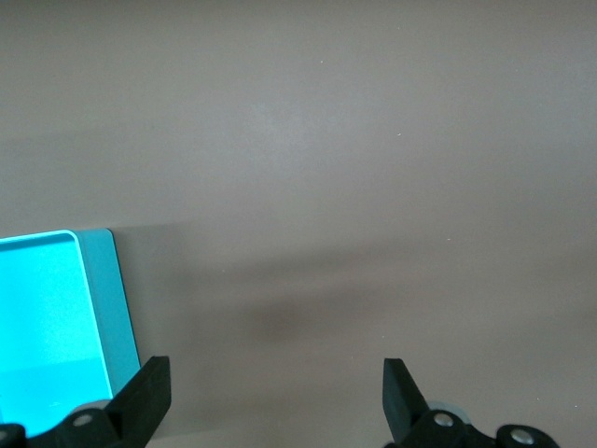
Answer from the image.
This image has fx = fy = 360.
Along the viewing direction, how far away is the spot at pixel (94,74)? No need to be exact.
Approximately 50 centimeters
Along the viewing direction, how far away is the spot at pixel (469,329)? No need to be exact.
Approximately 56 centimeters
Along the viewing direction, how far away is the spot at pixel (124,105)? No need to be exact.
Approximately 51 centimeters
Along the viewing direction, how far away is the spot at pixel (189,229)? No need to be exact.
Approximately 53 centimeters
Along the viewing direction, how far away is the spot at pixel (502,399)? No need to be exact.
Approximately 58 centimeters
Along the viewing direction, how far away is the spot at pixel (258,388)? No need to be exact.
Approximately 57 centimeters
